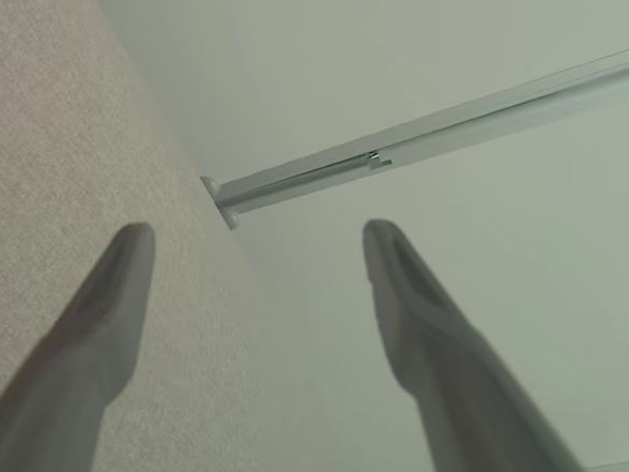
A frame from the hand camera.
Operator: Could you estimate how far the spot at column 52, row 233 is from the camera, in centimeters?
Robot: 20.8 cm
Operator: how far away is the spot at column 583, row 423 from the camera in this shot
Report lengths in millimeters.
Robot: 1214 mm
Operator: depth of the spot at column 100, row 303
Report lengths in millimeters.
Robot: 82 mm
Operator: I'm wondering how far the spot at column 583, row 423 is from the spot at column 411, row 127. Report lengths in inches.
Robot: 32.7 in
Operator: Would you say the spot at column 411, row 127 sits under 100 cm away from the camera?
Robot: yes
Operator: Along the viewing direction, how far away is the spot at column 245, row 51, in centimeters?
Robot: 66.4 cm
